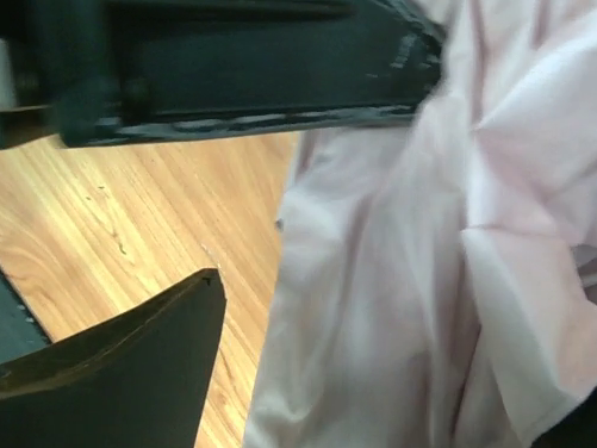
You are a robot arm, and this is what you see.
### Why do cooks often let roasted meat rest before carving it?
Resting helps the meat hold on to its juices when it is cut.

### I want to know how far the point at <229, 151> is from the camera. [cm] A rough figure will do. Answer in JSON.
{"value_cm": 20}

### Quick one: depth of the loose fabric seen at <522, 212> (cm)? A rough figure will do. Answer in JSON.
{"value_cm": 10}

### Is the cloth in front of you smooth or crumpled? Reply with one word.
Crumpled

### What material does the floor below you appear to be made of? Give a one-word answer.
Wood

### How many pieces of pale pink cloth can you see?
Just one

### How far is the point at <291, 240> from me, looking through this camera (cm)? A rough figure will do. Answer in JSON.
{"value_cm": 14}

